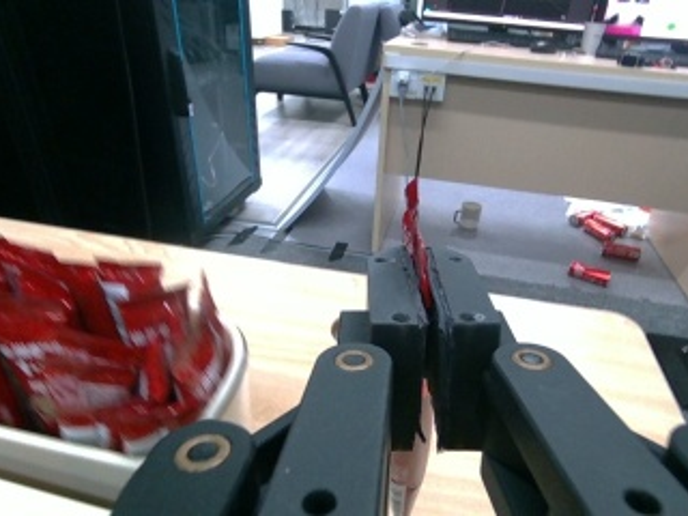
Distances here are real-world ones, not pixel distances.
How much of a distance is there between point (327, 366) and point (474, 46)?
1597 mm

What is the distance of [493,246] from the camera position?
1830 mm

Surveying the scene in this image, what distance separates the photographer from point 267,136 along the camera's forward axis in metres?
3.014

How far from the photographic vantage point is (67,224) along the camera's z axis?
61.39 inches

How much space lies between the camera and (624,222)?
1.956 m

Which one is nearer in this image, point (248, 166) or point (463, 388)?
point (463, 388)

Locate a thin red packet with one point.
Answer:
[413, 239]

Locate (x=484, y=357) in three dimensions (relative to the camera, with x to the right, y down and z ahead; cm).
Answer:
(2.3, 1.6, 7.4)

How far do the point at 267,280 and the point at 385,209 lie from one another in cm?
132.9

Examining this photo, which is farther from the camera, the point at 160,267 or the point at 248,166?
the point at 248,166

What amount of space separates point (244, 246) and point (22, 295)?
1650mm

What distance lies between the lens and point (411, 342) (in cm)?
7.8

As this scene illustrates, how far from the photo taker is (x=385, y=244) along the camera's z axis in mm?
1819

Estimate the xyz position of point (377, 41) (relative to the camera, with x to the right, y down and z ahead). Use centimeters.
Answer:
(24.1, -154.0, 330.9)

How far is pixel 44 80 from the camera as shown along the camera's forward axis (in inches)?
52.12

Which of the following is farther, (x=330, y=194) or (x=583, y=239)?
(x=330, y=194)

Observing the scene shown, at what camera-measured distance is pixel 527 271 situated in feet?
5.508

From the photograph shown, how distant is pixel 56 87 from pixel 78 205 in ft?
1.177
